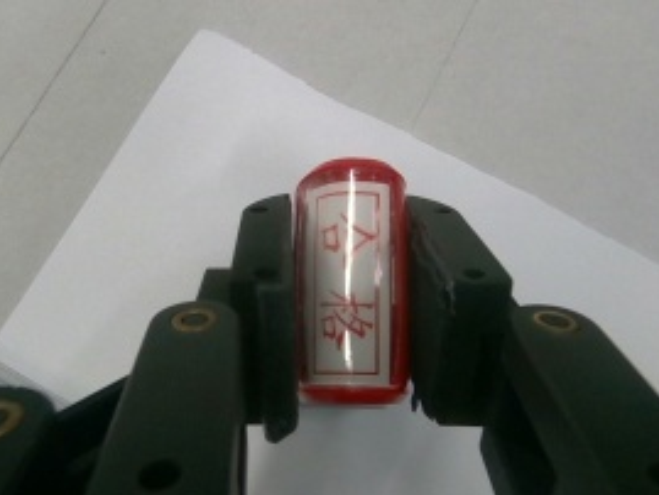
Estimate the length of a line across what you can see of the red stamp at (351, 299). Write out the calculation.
Real size ≈ 4.8 cm
Opposite edges: (351, 158), (351, 403)
Apparent size = 403 - 158 = 245 px
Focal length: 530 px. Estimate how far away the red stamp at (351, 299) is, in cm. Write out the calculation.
Distance = focal length * real size / apparent size = 530 * 4.8 / 245 = 10.4 cm
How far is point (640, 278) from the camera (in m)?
0.138
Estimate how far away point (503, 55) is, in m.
0.148
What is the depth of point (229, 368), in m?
0.070
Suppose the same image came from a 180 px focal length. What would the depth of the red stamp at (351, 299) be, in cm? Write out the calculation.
Distance = focal length * real size / apparent size = 180 * 4.8 / 245 = 3.5 cm
